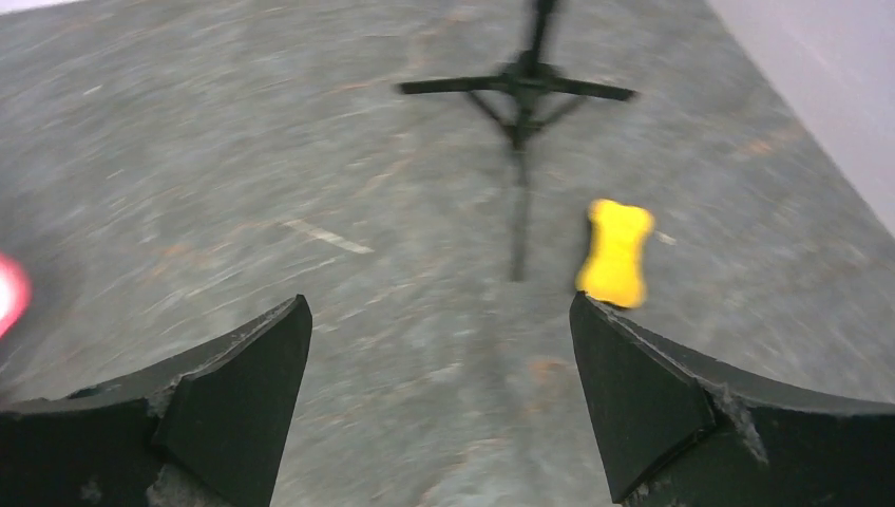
### What's the sideways correction so the jaws line up with the yellow eraser (centimeters)? Return JSON. Count right as positive.
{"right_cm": 10.0}

### Along the line the hand is pointing, how far ahead of the fingertips does the yellow eraser lie (centimeters)? Return JSON.
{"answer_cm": 7.8}

